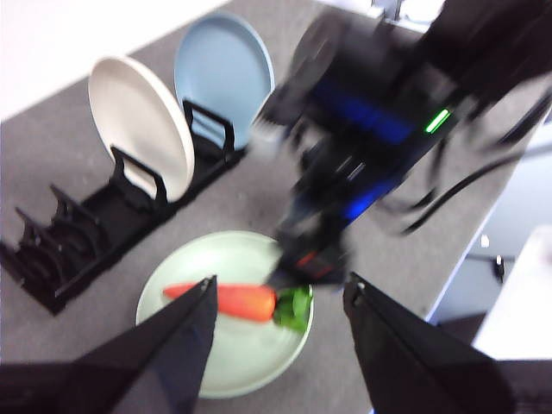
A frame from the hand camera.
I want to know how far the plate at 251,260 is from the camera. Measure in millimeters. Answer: Somewhere near 510 millimeters.
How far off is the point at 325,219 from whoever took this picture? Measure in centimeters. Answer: Approximately 29.3 centimeters.
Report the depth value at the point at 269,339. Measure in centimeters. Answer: I'd estimate 44.4 centimeters.
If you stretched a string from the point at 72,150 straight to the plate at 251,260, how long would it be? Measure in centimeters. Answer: ~39.3 centimeters
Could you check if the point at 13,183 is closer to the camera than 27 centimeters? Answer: no
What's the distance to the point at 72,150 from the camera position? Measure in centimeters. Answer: The camera is 67.2 centimeters from the point at 72,150.
